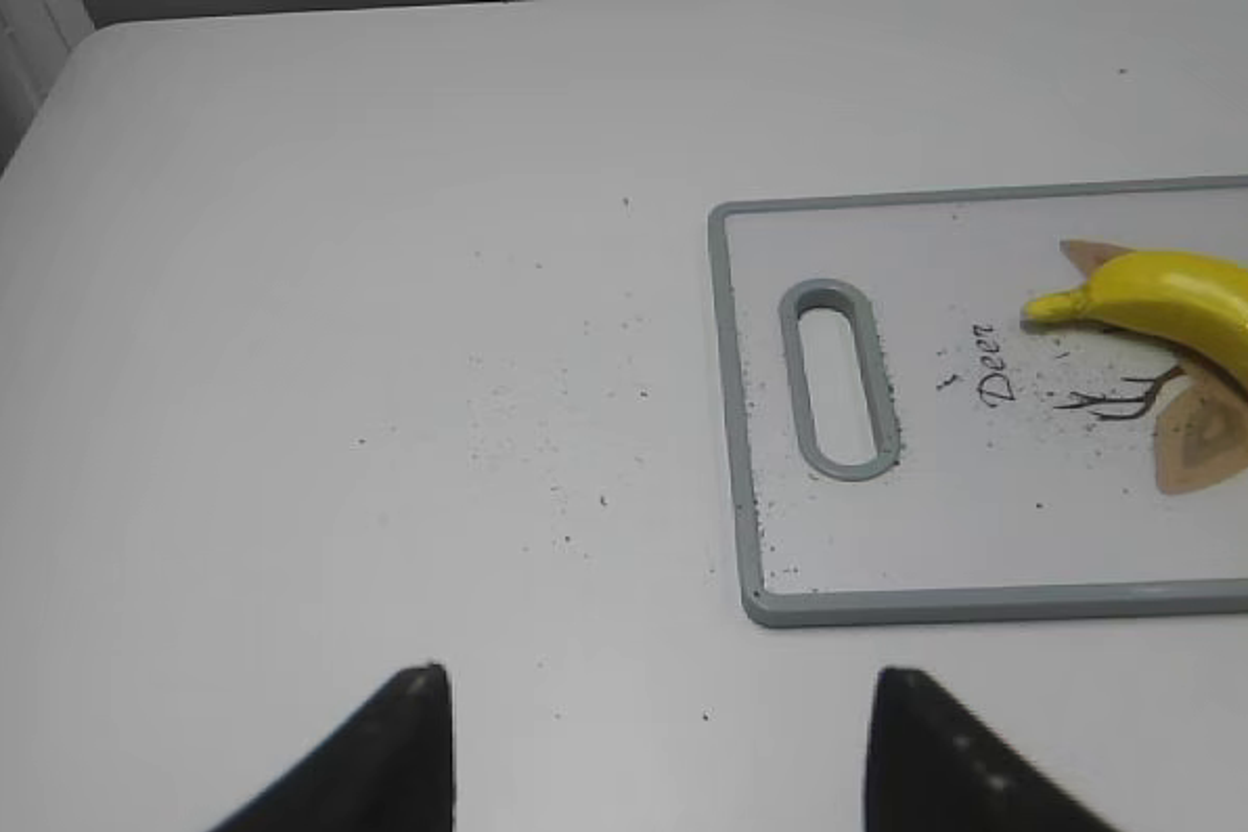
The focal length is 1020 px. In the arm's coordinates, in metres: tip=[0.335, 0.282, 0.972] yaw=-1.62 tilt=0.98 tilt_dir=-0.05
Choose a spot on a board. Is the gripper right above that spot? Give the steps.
Board: at (928, 527)
Where the gripper would land: below the image
Error right in the image ≈ 0.105 m
Error up in the image ≈ 0.165 m
Image right, in the arm's axes = (cos(yaw), sin(yaw)) = (cos(-1.62), sin(-1.62)) = (-0.049, -0.999)
Image up, in the arm's axes = (-sin(yaw), cos(yaw)) = (0.999, -0.049)
Move = error right × image right + error up × image up = 0.105 × (-0.049, -0.999) + 0.165 × (0.999, -0.049) = (0.160, -0.113) m
New position = tip + move = (0.335, 0.282) + (0.160, -0.113) = (0.495, 0.169) m
Length of the move = √(0.160² + (-0.113)²) = 0.196 m
Lined up (within 0.02 m)? 0.196 ≥ 0.02, so no
